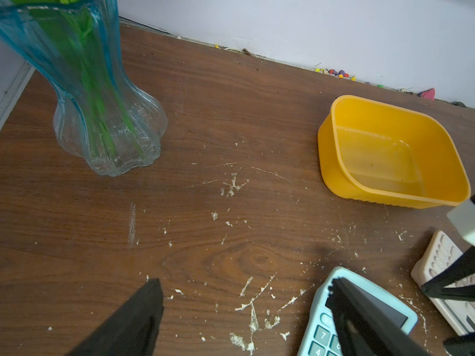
**Question:** The vase near 110,120 won't move. To reach it, does the blue calculator near 320,343 go up or down in the image?
**Answer:** up

**Question:** Can you tell me which way the gripper should slide sideways to avoid the blue calculator near 320,343?
**Answer:** left

**Question:** quick one: does the vase near 110,120 move right or left to get to the blue calculator near 320,343?
**Answer:** right

